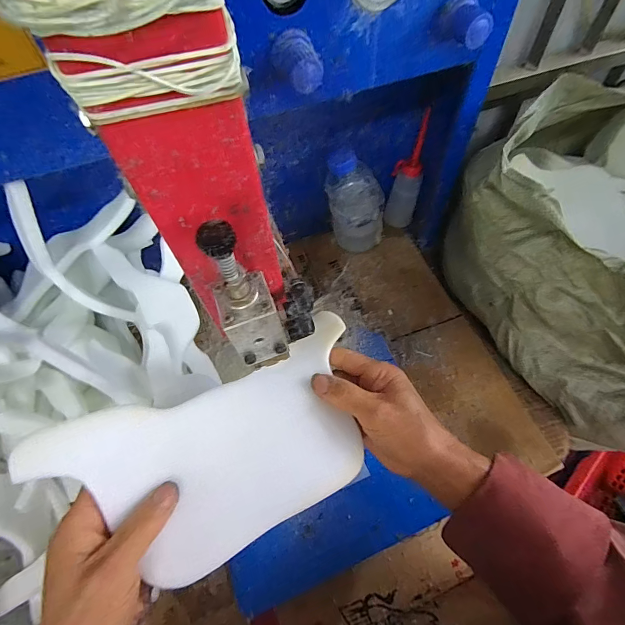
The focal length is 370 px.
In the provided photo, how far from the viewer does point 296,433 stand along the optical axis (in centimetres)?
30.4

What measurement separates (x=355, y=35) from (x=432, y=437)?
354 millimetres

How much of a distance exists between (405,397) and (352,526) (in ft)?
0.754

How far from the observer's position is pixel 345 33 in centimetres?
33.1

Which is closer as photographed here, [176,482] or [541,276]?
[176,482]

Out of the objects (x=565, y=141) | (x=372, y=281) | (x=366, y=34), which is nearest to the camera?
(x=366, y=34)

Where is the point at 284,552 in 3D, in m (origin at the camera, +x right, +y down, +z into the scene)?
(-0.032, 0.283, 0.425)

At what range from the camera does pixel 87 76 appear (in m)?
0.130

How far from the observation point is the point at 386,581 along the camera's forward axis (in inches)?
17.07

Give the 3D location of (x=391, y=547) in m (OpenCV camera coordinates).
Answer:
(0.095, 0.281, 0.431)

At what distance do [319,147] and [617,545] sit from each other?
0.542m

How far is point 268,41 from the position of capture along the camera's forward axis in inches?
12.29

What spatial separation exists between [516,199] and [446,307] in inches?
8.26

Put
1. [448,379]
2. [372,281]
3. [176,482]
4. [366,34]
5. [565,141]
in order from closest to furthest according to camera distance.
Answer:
[176,482]
[366,34]
[448,379]
[372,281]
[565,141]

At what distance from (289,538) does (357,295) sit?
0.358 m

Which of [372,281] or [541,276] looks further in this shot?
[372,281]

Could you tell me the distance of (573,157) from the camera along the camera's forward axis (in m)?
0.672

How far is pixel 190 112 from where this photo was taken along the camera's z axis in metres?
0.151

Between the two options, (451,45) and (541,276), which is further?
(541,276)

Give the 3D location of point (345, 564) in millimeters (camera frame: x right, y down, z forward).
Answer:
(40, 299, 426)

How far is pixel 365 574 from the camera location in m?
0.430

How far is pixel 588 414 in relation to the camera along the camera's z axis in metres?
0.466

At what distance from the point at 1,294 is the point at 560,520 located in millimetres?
638
